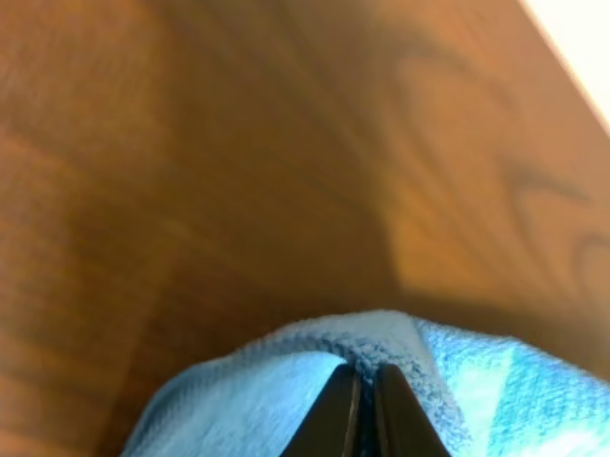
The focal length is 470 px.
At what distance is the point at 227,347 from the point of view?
0.167 meters

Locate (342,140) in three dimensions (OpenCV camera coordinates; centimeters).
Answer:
(1.6, -3.6, 18.9)

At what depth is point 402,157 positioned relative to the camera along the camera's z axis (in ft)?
0.681

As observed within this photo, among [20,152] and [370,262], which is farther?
[370,262]

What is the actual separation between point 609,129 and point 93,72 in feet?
1.132

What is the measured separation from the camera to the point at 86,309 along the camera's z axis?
0.143 m

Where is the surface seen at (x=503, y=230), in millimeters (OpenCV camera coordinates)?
(113, 1, 252)

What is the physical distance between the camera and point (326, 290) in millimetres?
189

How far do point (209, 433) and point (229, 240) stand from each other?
6.2 centimetres

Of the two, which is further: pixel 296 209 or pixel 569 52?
pixel 569 52

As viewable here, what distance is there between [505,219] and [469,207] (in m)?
0.033

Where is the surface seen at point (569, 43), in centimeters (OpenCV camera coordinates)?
(17.5, -12.3, 28.5)

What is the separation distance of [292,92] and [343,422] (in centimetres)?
13.5

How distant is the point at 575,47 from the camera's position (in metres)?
0.288

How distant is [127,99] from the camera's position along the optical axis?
146mm

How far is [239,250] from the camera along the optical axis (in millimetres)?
168

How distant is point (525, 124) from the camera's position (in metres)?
0.261

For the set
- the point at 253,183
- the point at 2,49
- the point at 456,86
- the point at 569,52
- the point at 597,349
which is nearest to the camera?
the point at 2,49

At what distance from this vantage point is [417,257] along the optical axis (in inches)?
8.52

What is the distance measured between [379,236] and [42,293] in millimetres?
124

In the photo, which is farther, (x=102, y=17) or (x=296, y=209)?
(x=296, y=209)

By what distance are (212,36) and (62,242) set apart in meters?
0.080

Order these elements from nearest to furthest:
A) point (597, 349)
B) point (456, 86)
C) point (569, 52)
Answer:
point (456, 86) → point (569, 52) → point (597, 349)
